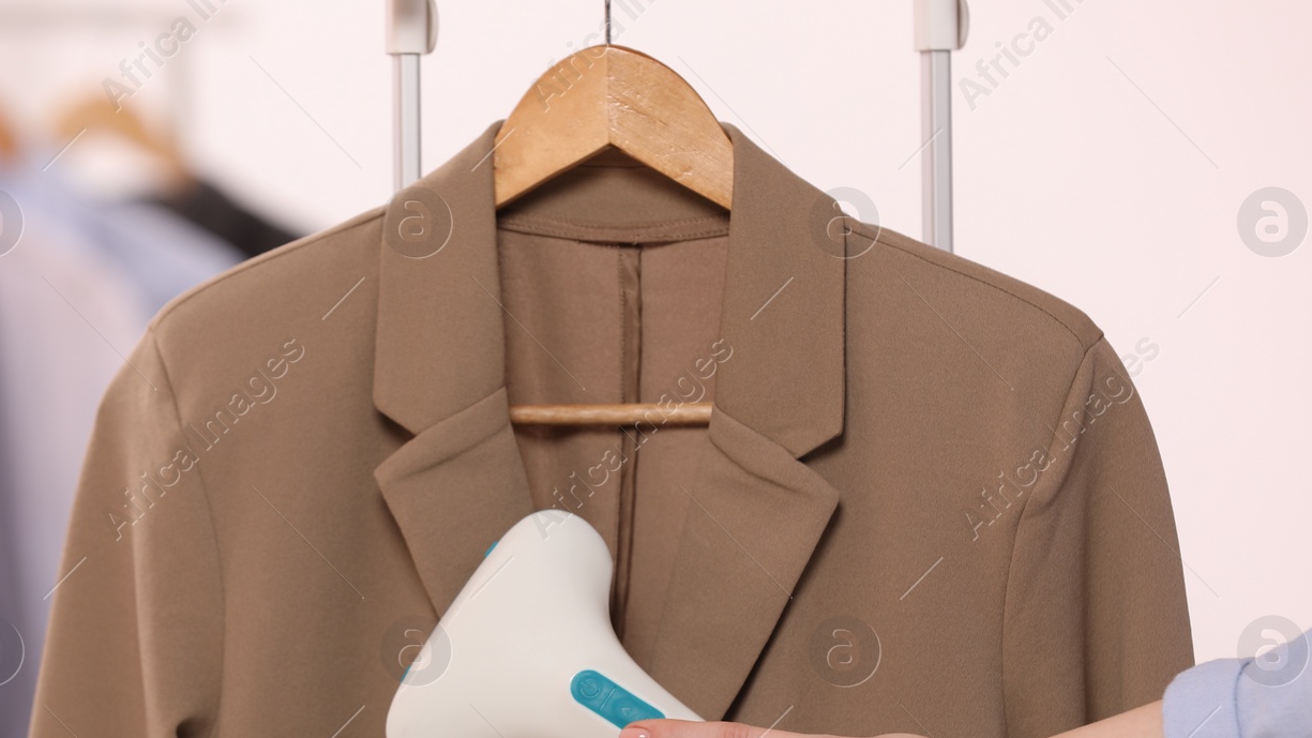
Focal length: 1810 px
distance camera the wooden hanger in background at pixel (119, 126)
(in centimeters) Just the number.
128.9
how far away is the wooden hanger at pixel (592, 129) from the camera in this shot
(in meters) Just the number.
0.906
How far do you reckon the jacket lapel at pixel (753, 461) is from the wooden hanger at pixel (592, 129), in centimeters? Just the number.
18.5
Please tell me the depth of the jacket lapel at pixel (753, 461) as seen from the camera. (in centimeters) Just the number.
88.3
